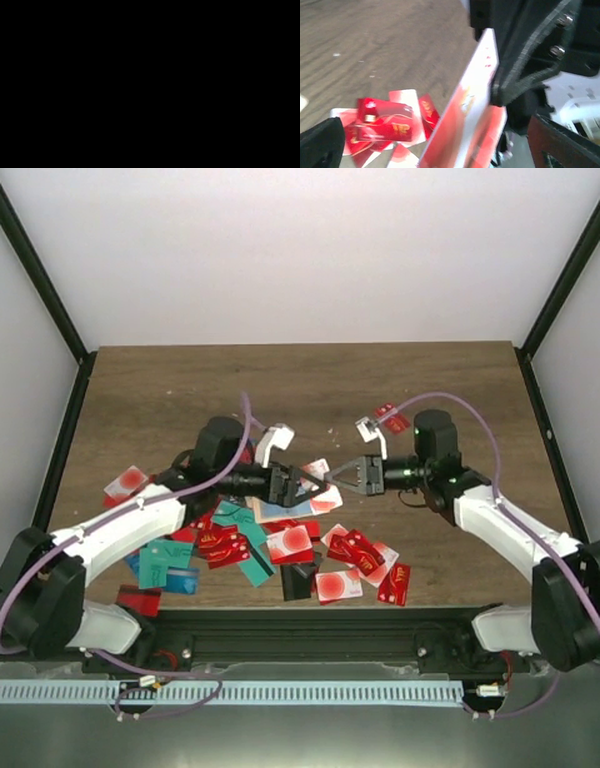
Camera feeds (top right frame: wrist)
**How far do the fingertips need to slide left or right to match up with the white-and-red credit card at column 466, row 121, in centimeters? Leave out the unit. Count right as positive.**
+1.2

